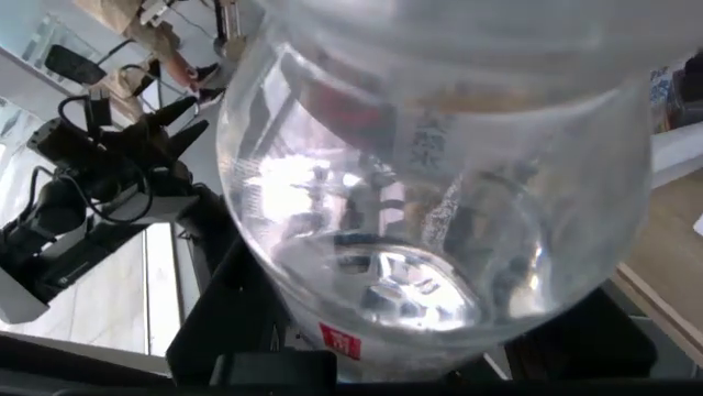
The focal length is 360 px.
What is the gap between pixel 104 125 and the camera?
0.541 m

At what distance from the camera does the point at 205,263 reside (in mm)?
649

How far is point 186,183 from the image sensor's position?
632 millimetres

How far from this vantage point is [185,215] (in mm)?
649

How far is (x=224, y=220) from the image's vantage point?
0.684 m

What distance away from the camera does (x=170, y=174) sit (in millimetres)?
601

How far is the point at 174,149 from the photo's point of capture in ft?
1.929
